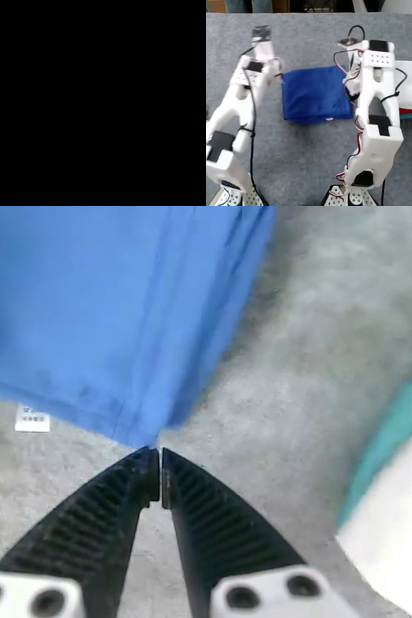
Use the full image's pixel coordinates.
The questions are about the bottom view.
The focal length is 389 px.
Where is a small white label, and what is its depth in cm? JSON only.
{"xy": [31, 418], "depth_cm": 19.5}
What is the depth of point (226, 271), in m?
0.142
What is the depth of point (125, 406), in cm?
17.6
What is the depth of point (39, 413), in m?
0.193
